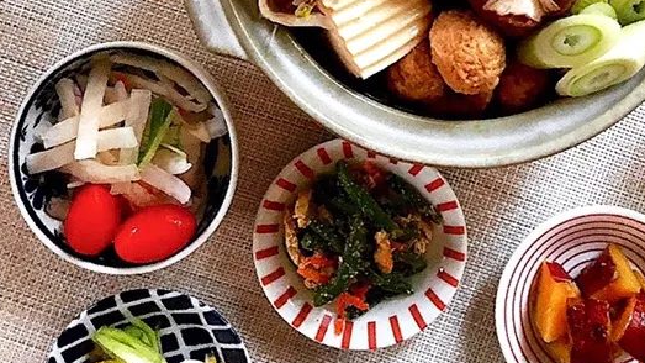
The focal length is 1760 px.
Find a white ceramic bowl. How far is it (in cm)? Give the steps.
Position in the image: (53, 183)
Opposite edges: (9, 158), (236, 166)
Size in pixels = √((236 - 9)² + (166 - 158)²) = 227 px
Actual size ≈ 10.1 cm
Depth = focal length × actual size / size in pixels = 1760 × 10.1 / 227 = 78.3 cm
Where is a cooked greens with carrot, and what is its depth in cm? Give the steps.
Position in the image: (358, 237)
Opposite edges: (312, 295), (405, 180)
Size in pixels = √((405 - 312)² + (295 - 180)²) = 148 px
Actual size ≈ 6.6 cm
Depth = focal length × actual size / size in pixels = 1760 × 6.6 / 148 = 78.5 cm
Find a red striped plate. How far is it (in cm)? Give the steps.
Position in the image: (386, 312)
Opposite edges: (253, 231), (460, 283)
Size in pixels = √((460 - 253)² + (283 - 231)²) = 213 px
Actual size ≈ 9.7 cm
Depth = focal length × actual size / size in pixels = 1760 × 9.7 / 213 = 80.2 cm
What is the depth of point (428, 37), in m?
0.703
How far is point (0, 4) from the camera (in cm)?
81.2
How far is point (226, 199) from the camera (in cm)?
78.6
